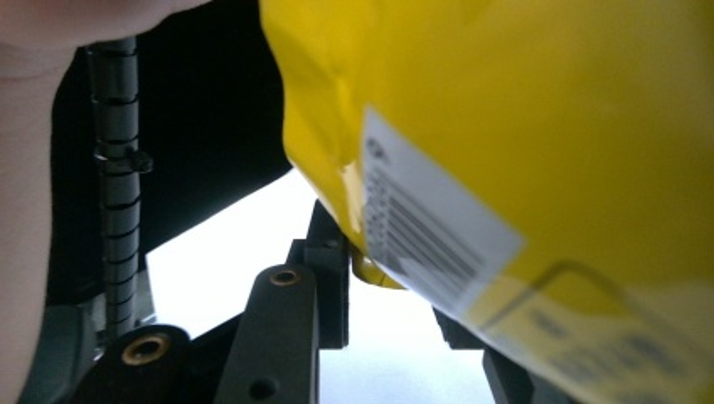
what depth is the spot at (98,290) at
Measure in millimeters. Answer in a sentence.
The camera is separated from the spot at (98,290) by 1172 mm.
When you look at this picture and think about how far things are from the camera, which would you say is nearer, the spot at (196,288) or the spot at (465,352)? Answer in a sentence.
Checking the spot at (196,288) against the spot at (465,352), the one with less depth is the spot at (465,352).
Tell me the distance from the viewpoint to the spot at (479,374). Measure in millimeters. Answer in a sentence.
The spot at (479,374) appears at a camera distance of 198 mm.
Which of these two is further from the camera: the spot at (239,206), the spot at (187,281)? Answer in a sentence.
Of the pair the spot at (239,206) and the spot at (187,281), the one farther out is the spot at (239,206).
